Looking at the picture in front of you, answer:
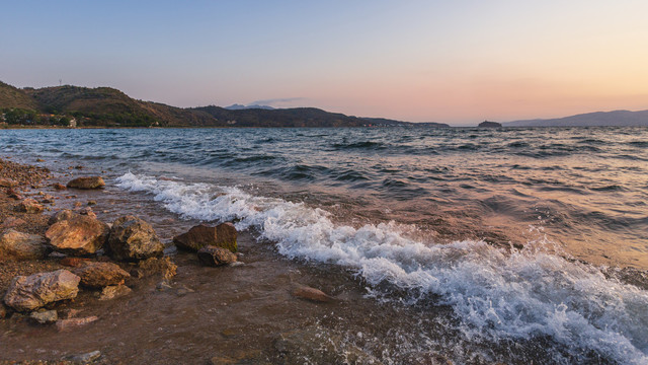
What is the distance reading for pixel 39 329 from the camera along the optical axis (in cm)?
279

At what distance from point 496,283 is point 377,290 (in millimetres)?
1502

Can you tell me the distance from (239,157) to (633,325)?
1767 centimetres

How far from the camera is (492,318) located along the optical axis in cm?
316

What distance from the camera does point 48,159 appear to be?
18.7 m

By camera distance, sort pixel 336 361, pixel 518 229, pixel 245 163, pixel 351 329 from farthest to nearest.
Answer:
1. pixel 245 163
2. pixel 518 229
3. pixel 351 329
4. pixel 336 361

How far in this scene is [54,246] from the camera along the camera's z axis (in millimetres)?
4137

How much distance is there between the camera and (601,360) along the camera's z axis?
8.82ft

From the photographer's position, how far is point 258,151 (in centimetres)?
2338

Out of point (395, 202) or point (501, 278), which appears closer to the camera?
point (501, 278)

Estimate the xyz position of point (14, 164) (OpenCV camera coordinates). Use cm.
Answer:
(-1496, -86, 1424)

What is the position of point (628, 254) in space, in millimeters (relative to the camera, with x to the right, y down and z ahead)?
(4973, 1183, 4812)

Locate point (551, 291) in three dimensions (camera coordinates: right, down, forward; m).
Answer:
(2.77, 1.33, 3.59)

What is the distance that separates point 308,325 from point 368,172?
10.5 metres

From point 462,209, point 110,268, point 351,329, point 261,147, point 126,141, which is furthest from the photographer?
point 126,141

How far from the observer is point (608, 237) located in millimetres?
5578

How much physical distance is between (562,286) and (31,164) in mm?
22019

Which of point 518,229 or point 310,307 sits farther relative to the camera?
point 518,229

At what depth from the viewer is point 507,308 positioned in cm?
329

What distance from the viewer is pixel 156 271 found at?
13.4 ft

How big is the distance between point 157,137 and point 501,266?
173 ft

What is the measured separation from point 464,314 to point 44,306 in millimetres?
4464

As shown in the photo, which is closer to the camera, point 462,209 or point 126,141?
point 462,209
